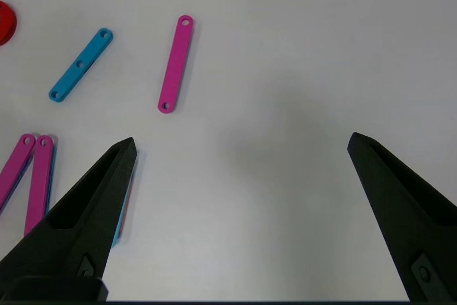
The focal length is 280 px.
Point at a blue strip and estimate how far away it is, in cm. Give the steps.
Pixel: (101, 40)
Endpoints: (52, 100), (109, 30)
Size in pixels = sqrt((109 - 52)^2 + (100 - 30)^2) = 90 px
Physical size ≈ 11.8 cm
Depth = focal length * physical size / size in pixels = 280 * 11.8 / 90 = 36.7 cm
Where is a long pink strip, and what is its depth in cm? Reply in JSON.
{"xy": [38, 193], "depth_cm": 33.3}
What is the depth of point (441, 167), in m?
0.32
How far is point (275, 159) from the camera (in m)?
0.33
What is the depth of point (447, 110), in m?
0.33
